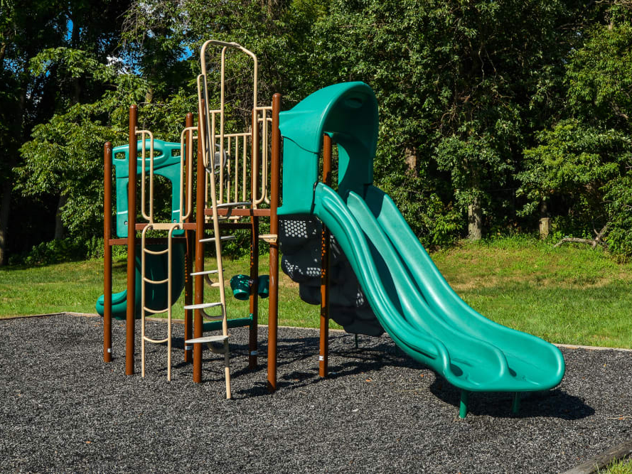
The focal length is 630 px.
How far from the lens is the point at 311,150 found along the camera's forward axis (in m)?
5.64

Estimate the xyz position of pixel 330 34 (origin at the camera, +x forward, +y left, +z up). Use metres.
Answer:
(18.71, -0.42, 6.02)

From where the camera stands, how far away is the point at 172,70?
2251cm

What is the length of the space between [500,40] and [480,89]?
144 cm

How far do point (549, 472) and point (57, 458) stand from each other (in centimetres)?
299

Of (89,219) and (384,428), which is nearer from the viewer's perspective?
(384,428)

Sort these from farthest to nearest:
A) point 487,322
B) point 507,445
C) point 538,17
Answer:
1. point 538,17
2. point 487,322
3. point 507,445

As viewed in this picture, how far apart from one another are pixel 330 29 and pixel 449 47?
3998mm

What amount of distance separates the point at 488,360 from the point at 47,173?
56.5 feet

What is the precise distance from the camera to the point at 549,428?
14.8 feet

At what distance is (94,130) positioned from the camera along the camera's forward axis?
18.5 metres

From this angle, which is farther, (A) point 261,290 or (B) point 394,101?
(B) point 394,101

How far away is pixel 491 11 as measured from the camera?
15534 mm

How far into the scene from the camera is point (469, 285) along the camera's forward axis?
1499cm

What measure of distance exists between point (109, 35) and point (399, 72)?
13848 millimetres

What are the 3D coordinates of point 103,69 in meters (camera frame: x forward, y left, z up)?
(20.82, 6.98, 5.51)

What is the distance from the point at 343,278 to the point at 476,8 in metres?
12.0

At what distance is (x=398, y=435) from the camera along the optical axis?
14.4 feet

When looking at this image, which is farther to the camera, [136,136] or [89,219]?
[89,219]

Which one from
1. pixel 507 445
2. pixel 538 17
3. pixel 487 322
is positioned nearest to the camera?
pixel 507 445

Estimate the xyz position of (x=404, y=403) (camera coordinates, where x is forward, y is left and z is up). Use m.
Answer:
(5.25, -0.74, -1.39)

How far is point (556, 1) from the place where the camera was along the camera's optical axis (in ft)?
53.3

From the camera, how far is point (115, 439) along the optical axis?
433 centimetres
